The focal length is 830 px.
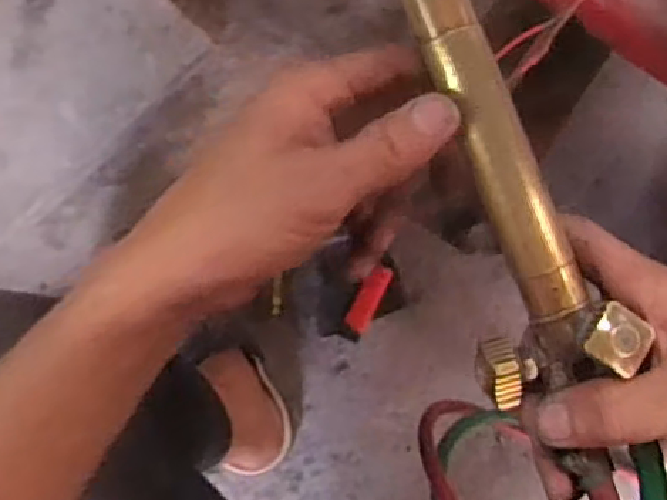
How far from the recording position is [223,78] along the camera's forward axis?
840 millimetres

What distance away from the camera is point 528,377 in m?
0.327

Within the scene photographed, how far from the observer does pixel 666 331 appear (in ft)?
1.023

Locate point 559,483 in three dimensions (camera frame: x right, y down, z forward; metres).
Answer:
(0.092, 0.094, 0.336)

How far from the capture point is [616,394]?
0.303 m

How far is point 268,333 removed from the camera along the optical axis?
33.68 inches

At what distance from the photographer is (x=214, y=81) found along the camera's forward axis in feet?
2.762

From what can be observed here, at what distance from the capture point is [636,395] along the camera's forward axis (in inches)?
11.82

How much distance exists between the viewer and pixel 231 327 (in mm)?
809

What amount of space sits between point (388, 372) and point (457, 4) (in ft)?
1.857

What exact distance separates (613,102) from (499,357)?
0.547 m

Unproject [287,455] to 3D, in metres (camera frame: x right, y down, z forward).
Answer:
(-0.039, 0.196, 0.852)

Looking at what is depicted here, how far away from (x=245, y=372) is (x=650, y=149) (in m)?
0.453

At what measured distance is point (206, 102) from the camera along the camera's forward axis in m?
0.848

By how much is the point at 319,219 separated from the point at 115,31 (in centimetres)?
60.6

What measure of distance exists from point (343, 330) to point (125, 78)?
12.86 inches

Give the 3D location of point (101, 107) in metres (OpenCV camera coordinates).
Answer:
(-0.221, -0.142, 0.853)
